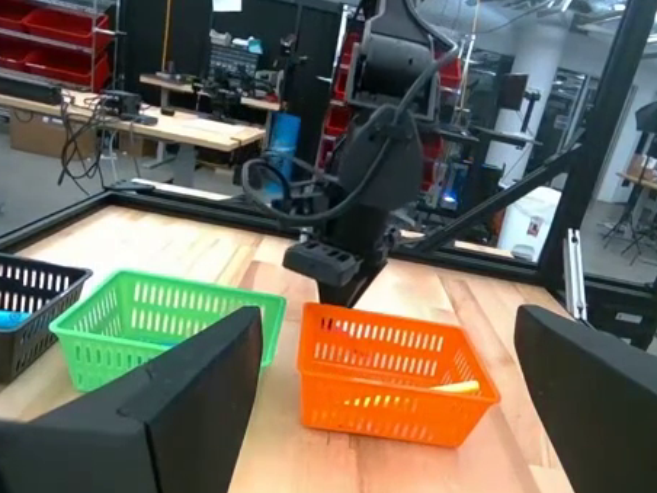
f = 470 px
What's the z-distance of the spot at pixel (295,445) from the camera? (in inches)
Approximately 13.4in
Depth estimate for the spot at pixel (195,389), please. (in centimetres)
Approximately 7.1cm
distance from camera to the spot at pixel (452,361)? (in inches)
Approximately 17.0in
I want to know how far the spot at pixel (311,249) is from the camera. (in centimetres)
Approximately 40.4cm
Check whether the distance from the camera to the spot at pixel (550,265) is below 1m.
Yes
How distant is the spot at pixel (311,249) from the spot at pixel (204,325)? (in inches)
Approximately 4.9in
